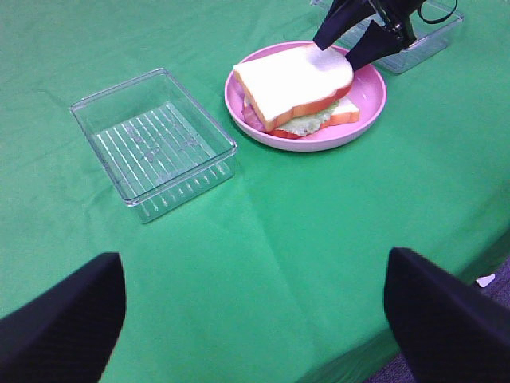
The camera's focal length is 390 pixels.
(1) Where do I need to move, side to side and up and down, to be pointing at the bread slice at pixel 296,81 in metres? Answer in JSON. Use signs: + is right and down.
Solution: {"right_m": 0.060, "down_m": -0.006}
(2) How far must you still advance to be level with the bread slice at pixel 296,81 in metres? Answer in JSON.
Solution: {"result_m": 0.397}
